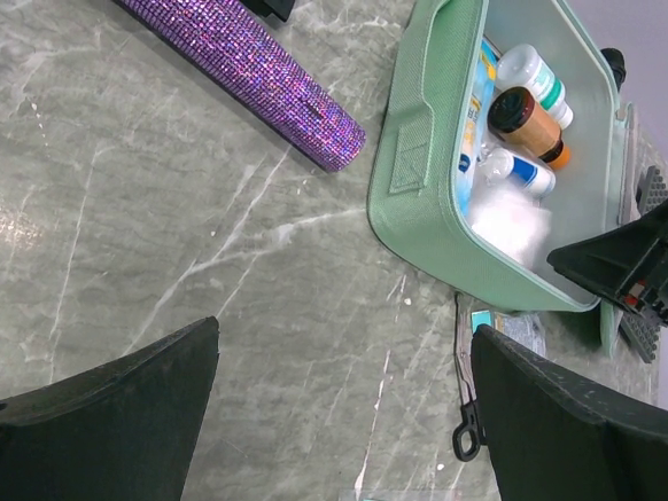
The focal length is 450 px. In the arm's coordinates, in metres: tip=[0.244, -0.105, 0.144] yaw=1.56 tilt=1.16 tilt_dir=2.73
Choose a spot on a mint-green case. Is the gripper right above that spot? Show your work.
Mint-green case: at (417, 222)
Where the gripper would land: (191, 329)
Gap right in the image ≈ 0.127 m
Gap up in the image ≈ 0.072 m
Image right, in the arm's axes = (cos(yaw), sin(yaw)) = (cos(1.56), sin(1.56)) = (0.011, 1.000)
Image up, in the arm's axes = (-sin(yaw), cos(yaw)) = (-1.000, 0.011)
Move = gap right · image right + gap up · image up = 0.127 · (0.011, 1.000) + 0.072 · (-1.000, 0.011) = (-0.071, 0.128) m
New position = tip + move = (0.244, -0.105) + (-0.071, 0.128) = (0.173, 0.023) m
Length of the move = √((-0.071)² + 0.128²) = 0.146 m
Lined up (within 0.02 m)? 0.146 ≥ 0.02, so no
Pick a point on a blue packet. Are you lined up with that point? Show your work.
Blue packet: at (483, 86)
Where the gripper would land: (191, 329)
Gap right in the image ≈ 0.243 m
Gap up in the image ≈ 0.224 m
Image right, in the arm's axes = (cos(yaw), sin(yaw)) = (cos(1.56), sin(1.56)) = (0.011, 1.000)
Image up, in the arm's axes = (-sin(yaw), cos(yaw)) = (-1.000, 0.011)
Move = gap right · image right + gap up · image up = 0.243 · (0.011, 1.000) + 0.224 · (-1.000, 0.011) = (-0.221, 0.245) m
New position = tip + move = (0.244, -0.105) + (-0.221, 0.245) = (0.023, 0.140) m
Length of the move = √((-0.221)² + 0.245²) = 0.330 m
Lined up (within 0.02 m)? 0.330 ≥ 0.02, so no
